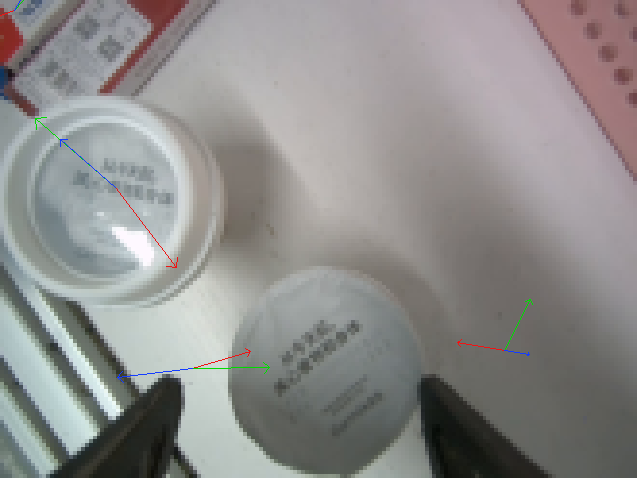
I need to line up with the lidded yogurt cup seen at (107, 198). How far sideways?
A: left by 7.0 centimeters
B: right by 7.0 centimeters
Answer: A: left by 7.0 centimeters
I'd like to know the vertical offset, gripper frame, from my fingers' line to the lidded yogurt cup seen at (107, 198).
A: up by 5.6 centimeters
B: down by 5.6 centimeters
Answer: A: up by 5.6 centimeters
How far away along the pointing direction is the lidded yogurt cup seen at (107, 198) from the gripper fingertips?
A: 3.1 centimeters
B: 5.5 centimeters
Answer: A: 3.1 centimeters
